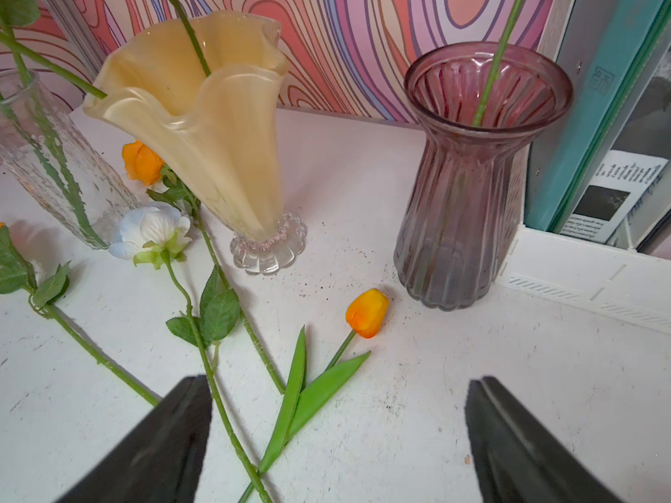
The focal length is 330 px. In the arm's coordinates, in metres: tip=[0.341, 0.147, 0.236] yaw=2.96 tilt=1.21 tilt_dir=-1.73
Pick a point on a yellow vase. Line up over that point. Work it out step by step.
Yellow vase: at (204, 120)
Where the gripper would land: (365, 486)
Gap right in the image ≈ -0.094 m
Gap up in the image ≈ 0.157 m
Image right, in the arm's axes = (cos(yaw), sin(yaw)) = (cos(2.96), sin(2.96)) = (-0.984, 0.181)
Image up, in the arm's axes = (-sin(yaw), cos(yaw)) = (-0.181, -0.984)
Move = gap right * image right + gap up * image up = -0.094 * (-0.984, 0.181) + 0.157 * (-0.181, -0.984) = (0.064, -0.172) m
Goal = tip + move = (0.341, 0.147) + (0.064, -0.172) = (0.405, -0.025) m
Length of the move = sqrt(0.064^2 + (-0.172)^2) = 0.184 m
Lined up to begin with (within 0.02 m)? 0.184 >= 0.02, so no
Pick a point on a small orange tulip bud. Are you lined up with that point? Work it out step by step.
Small orange tulip bud: at (369, 307)
Where the gripper would land: (365, 486)
Gap right in the image ≈ 0.009 m
Gap up in the image ≈ 0.125 m
Image right, in the arm's axes = (cos(yaw), sin(yaw)) = (cos(2.96), sin(2.96)) = (-0.984, 0.181)
Image up, in the arm's axes = (-sin(yaw), cos(yaw)) = (-0.181, -0.984)
Move = gap right * image right + gap up * image up = 0.009 * (-0.984, 0.181) + 0.125 * (-0.181, -0.984) = (-0.031, -0.121) m
Goal = tip + move = (0.341, 0.147) + (-0.031, -0.121) = (0.310, 0.026) m
Length of the move = sqrt((-0.031)^2 + (-0.121)^2) = 0.125 m
Lined up (within 0.02 m)? 0.125 >= 0.02, so no
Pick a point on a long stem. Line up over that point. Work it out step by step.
Long stem: at (224, 416)
Where the gripper would land: (365, 486)
Gap right in the image ≈ -0.123 m
Gap up in the image ≈ 0.045 m
Image right, in the arm's axes = (cos(yaw), sin(yaw)) = (cos(2.96), sin(2.96)) = (-0.984, 0.181)
Image up, in the arm's axes = (-sin(yaw), cos(yaw)) = (-0.181, -0.984)
Move = gap right * image right + gap up * image up = -0.123 * (-0.984, 0.181) + 0.045 * (-0.181, -0.984) = (0.113, -0.067) m
Goal = tip + move = (0.341, 0.147) + (0.113, -0.067) = (0.454, 0.080) m
Length of the move = sqrt(0.113^2 + (-0.067)^2) = 0.131 m
Lined up to begin with (within 0.02 m)? 0.131 >= 0.02, so no
